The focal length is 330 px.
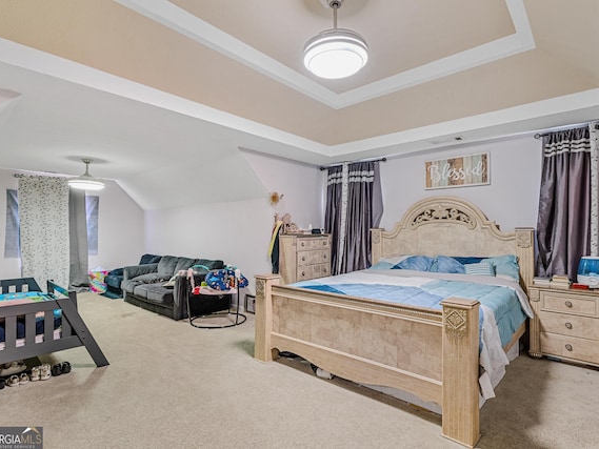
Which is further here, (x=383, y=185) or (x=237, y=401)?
(x=383, y=185)

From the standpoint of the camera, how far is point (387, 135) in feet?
13.6

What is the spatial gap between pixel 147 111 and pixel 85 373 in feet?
7.83

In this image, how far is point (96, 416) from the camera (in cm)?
224

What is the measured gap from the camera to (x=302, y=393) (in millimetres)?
2480

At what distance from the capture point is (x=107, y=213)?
7130 millimetres

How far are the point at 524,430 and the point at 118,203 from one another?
7.75 meters

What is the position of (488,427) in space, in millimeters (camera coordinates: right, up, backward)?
(1201, -1286, -2020)

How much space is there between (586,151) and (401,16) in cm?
238

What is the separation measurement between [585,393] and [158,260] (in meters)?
6.79

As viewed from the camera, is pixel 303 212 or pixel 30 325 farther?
pixel 303 212

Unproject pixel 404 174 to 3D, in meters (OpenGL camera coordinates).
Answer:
(1.51, 0.72, -4.60)

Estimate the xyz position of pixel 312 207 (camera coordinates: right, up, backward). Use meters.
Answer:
(0.22, 0.28, -5.45)

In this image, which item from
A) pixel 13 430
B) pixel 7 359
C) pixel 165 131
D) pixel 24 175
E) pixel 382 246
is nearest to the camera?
pixel 13 430

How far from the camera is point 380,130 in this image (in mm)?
4159

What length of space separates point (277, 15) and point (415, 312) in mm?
2393

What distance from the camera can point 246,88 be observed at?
3.25 meters

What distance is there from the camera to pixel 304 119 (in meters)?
4.02

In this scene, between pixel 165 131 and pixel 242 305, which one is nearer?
pixel 165 131

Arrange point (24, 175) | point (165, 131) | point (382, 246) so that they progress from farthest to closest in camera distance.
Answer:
point (24, 175) > point (382, 246) > point (165, 131)

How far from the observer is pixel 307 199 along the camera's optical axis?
5.37 meters

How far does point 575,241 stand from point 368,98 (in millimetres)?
2608

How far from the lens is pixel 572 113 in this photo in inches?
115
